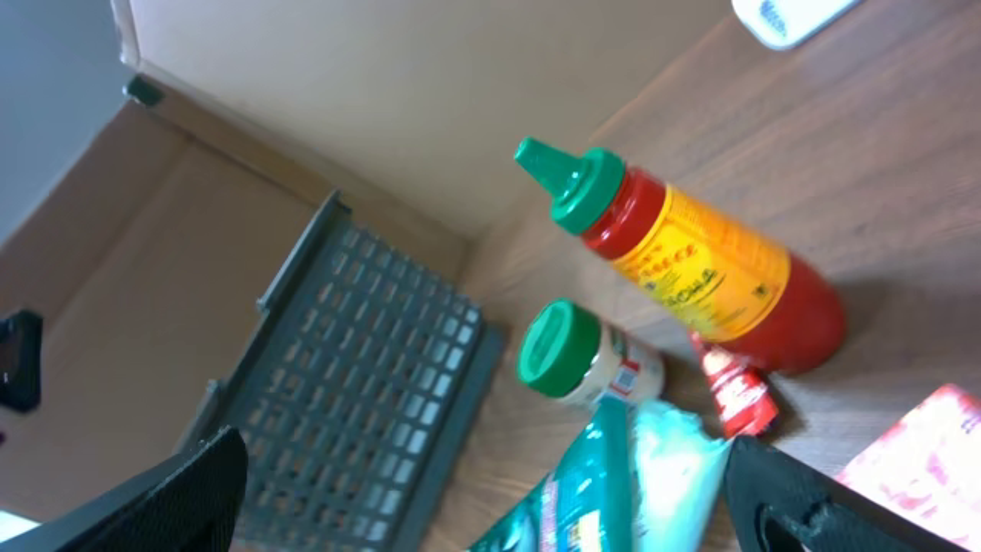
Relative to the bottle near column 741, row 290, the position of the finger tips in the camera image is lower.
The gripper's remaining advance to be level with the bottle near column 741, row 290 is 129 mm.
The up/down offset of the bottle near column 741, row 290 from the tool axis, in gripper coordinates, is 28 mm down.
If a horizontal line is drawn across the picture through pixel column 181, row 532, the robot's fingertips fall above it.
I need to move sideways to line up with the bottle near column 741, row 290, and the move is 114 mm to the right.
